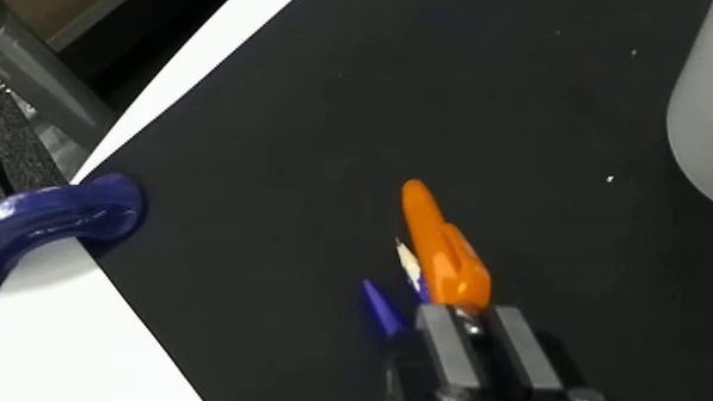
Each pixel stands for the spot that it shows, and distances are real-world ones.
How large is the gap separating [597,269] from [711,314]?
42 millimetres

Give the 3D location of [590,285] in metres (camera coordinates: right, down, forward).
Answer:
(0.088, 0.033, 0.313)

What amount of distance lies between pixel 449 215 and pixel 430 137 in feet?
0.114

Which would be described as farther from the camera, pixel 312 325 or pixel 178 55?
pixel 178 55

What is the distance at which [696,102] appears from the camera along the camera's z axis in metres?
0.289

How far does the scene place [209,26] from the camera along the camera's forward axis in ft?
1.256

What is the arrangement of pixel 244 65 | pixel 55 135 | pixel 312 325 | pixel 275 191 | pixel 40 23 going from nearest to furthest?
pixel 312 325 < pixel 275 191 < pixel 244 65 < pixel 40 23 < pixel 55 135

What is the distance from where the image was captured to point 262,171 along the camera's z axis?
1.155 ft

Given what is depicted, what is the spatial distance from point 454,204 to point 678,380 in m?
0.105

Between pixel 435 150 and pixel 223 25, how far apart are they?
0.387 ft

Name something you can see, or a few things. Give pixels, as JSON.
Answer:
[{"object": "pen", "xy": [441, 252]}]

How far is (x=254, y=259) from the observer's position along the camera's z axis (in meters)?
0.339

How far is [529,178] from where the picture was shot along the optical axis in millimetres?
331

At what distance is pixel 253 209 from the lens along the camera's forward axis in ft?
1.137

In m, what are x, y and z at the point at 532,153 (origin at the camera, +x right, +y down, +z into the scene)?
(0.070, -0.018, 0.334)

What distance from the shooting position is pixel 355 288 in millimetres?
327

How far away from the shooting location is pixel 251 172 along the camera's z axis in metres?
0.353
